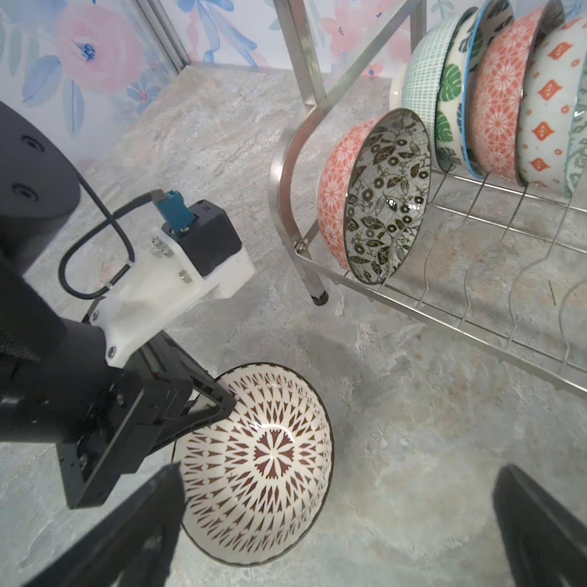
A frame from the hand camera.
[request] gripper has to go right for the brown lattice bowl located at (256, 462)? Answer in JSON.
[reply] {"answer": false}
[request] How far off is the brown lattice bowl located at (256, 462) from whoever took this picture, in mm? Answer in JSON.
[reply] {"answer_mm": 251}
